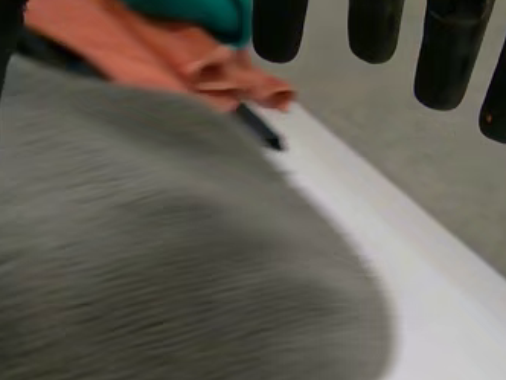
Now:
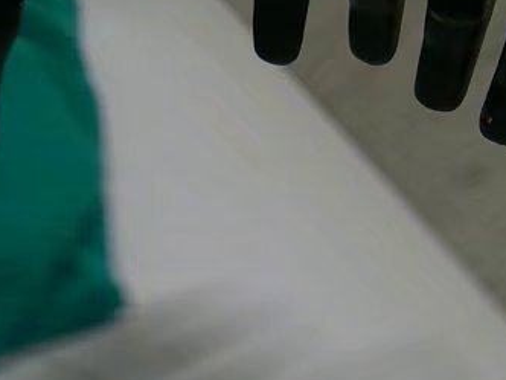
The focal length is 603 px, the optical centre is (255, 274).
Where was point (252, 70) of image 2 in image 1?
[451, 259]
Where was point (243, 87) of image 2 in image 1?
[456, 282]
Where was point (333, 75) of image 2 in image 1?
out of view
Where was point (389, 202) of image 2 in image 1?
out of view
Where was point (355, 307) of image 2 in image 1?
out of view
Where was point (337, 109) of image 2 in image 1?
out of view
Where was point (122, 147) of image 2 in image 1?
out of view
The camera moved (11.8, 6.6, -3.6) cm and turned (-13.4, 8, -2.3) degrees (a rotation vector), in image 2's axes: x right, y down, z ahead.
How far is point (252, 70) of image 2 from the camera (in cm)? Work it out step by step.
Match in image 1: (451, 259)
Lens distortion: small
Corrected for the turn = (451, 259) rotated by (13.4, -8, 2.3) degrees = (369, 124)
Shift in x = 369 − 252 = 117 px
Pixels from centre = 369 − 255 = 114 px
Depth = (focal length × move right − pixels from centre × move ahead) / shift = (603 × 11.8 − 114 × (-3.6)) / 117 = (7115.4 − (-410.4)) / 117 = 7525.8 / 117 = 64.3 cm
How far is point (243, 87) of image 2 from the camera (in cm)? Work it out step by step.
Match in image 1: (456, 282)
Lens distortion: small
Corrected for the turn = (456, 282) rotated by (13.4, -8, 2.3) degrees = (372, 147)
Shift in x = 372 − 243 = 129 px
Pixels from centre = 372 − 255 = 117 px
Depth = (focal length × move right − pixels from centre × move ahead) / shift = (603 × 11.8 − 117 × (-3.6)) / 129 = (7115.4 − (-421.2)) / 129 = 7536.6 / 129 = 58.4 cm
